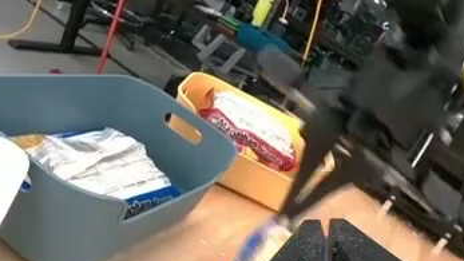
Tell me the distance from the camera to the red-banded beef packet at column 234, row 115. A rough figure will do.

The distance from the camera to the red-banded beef packet at column 234, row 115 comes out to 0.50 meters.

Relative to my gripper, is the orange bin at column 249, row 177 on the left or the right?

The orange bin at column 249, row 177 lies to the gripper's left.

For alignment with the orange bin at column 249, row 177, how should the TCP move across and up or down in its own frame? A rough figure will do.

In the end effector's frame, pointing the fingers straight at the orange bin at column 249, row 177 calls for a shift of 0.05 meters to the left and 0.13 meters down.

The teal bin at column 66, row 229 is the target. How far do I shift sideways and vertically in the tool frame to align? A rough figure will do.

The in-plane displacement from the gripper axis to the teal bin at column 66, row 229 amounts to 0.15 meters to the left and 0.08 meters down.

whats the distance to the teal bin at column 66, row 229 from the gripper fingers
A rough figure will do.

The teal bin at column 66, row 229 is located 0.22 meters from the end effector's fingertips.

